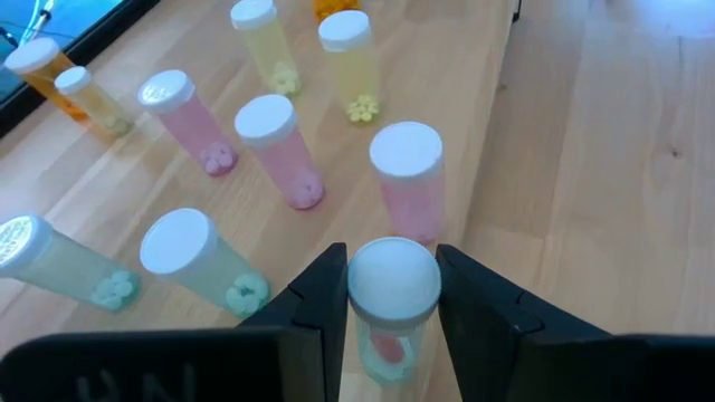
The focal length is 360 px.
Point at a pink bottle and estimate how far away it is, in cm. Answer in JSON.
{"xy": [168, 95], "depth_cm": 17.9}
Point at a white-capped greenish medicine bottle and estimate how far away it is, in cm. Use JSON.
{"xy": [46, 260], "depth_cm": 15.0}
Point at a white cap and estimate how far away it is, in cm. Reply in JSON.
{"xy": [343, 29], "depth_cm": 18.3}
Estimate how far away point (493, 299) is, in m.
0.072
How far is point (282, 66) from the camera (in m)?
0.239
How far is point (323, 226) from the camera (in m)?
0.195
